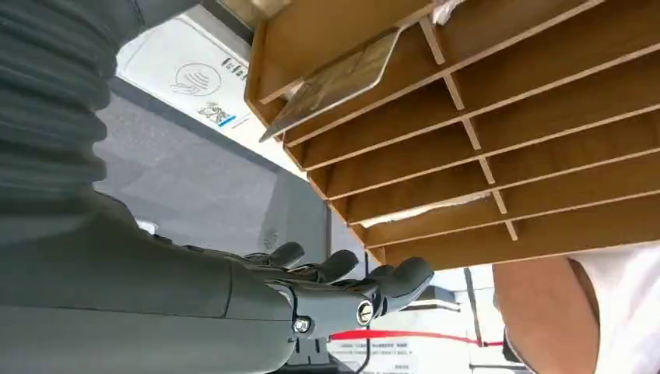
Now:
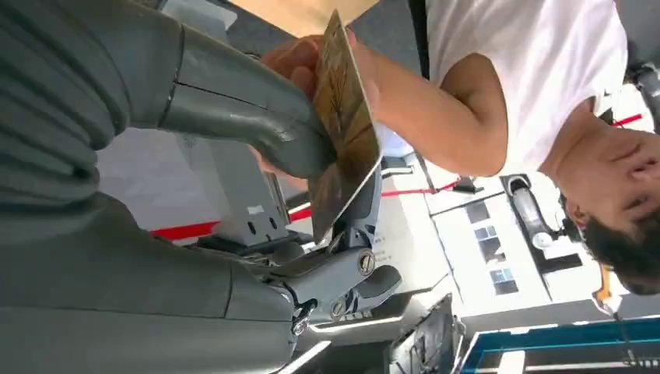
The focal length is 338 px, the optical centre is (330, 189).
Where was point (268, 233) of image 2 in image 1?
[310, 355]
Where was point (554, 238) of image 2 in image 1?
out of view
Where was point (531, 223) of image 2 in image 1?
out of view
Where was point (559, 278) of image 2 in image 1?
out of view
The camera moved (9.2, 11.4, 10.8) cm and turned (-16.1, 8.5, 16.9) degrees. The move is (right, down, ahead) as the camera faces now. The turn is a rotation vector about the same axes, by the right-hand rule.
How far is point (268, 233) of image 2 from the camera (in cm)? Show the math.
In image 1: (310, 355)
Lens distortion: small
Without the rotation = (310, 355) rotated by (16.1, -8.5, -16.9) degrees = (296, 257)
Parallax in x = 296 − 268 = 28 px
Pixels from centre = 296 − 330 = -34 px
Depth = (focal length × move right − pixels from centre × move ahead) / parallax = (338 × 9.2 − (-34) × 10.8) / 28 = (3109.6 − (-367.2)) / 28 = 3476.8 / 28 = 124.2 cm
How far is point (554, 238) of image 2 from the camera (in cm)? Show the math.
In image 1: out of view, so can't triangulate
Depth by eye ≈ 160.9 cm
